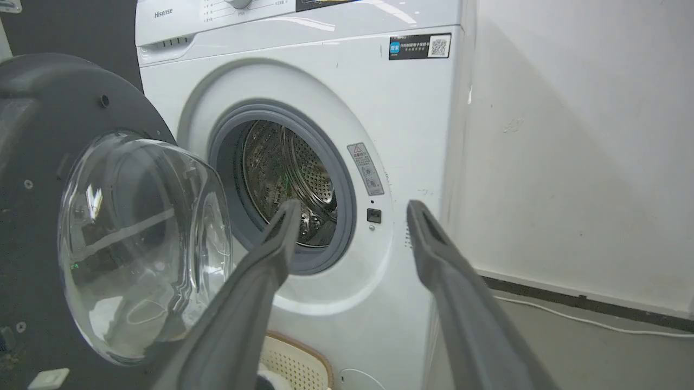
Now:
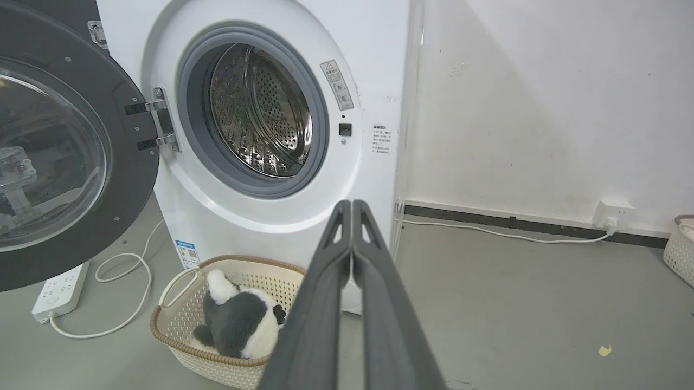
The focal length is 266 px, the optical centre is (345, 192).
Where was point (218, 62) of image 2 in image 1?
[250, 131]
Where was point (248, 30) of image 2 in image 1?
[276, 109]
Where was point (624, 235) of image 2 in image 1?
out of view
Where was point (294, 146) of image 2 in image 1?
[328, 200]
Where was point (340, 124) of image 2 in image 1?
[369, 210]
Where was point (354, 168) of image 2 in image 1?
[383, 258]
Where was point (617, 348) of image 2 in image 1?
out of view
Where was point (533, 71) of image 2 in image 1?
[607, 130]
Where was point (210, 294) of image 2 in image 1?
hidden
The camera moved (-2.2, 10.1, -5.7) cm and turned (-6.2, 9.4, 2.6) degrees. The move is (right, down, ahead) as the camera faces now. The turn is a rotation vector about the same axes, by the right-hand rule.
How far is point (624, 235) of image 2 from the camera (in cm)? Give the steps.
Same point in image 1: out of view, so can't triangulate
Depth by eye ≈ 87.6 cm
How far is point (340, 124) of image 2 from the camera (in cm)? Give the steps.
Same point in image 1: (369, 210)
Lens distortion: small
Corrected for the turn = (369, 210) rotated by (6.2, -9.4, -2.6) degrees = (325, 181)
Shift in y = 181 - 124 = 57 px
Pixels from centre = 181 - 192 = -11 px
Depth = (focal length × move down - pixels from centre × move ahead) / shift = (266 × 10.1 - (-11) × (-5.7)) / 57 = (2686.6 - 62.7) / 57 = 2623.9 / 57 = 46.0 cm
